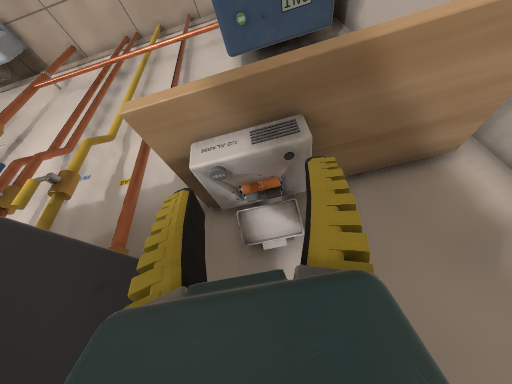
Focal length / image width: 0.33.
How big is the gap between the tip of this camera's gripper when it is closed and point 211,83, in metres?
0.11

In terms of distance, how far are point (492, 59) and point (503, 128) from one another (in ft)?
0.50

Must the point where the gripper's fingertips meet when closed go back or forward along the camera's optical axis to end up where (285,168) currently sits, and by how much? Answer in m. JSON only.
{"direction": "forward", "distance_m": 0.073}

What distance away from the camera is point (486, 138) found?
28.8cm

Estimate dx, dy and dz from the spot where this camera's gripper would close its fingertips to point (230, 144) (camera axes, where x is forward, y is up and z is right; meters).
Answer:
(0.058, 0.050, -0.023)

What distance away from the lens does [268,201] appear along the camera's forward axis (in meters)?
0.33

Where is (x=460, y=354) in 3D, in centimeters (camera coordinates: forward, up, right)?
(18.8, -16.3, 20.5)

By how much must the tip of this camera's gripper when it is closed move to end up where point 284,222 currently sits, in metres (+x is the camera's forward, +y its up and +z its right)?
(0.121, -0.043, 0.043)

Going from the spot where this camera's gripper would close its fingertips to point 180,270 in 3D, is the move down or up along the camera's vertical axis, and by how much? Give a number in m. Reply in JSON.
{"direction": "down", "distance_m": 0.032}

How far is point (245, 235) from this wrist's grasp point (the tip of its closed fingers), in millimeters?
142

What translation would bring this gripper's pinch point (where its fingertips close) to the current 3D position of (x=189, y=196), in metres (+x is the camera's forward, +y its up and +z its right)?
(-0.010, -0.003, -0.043)

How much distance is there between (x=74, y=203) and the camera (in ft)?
1.42

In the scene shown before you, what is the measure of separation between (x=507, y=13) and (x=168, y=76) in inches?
31.47

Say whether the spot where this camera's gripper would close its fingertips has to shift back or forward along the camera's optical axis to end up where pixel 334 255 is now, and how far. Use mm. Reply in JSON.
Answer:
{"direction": "back", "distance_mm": 78}

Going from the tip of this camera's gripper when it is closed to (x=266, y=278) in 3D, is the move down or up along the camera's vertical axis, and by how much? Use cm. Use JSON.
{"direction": "down", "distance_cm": 2.6}

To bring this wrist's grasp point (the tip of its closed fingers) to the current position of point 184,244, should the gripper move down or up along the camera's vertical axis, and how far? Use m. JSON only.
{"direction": "down", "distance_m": 0.025}

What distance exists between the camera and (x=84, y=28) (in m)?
0.93

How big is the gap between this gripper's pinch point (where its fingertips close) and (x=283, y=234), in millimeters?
141

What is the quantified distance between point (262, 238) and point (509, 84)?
13.08 inches

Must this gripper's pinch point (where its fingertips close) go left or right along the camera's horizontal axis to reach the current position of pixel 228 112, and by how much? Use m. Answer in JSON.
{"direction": "left", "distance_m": 0.024}
